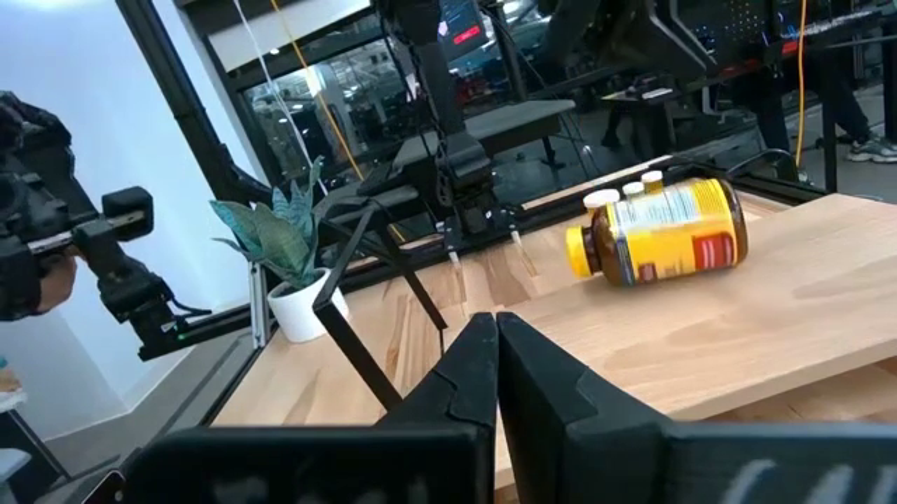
Query: Which direction should the gripper move sideways to line up with the yellow cap seen at (578, 258)?
A: left
B: right
Result: B
Query: For the gripper to line itself up with the small orange bottle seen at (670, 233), does it need to move left or right?
A: right
B: left
Result: A
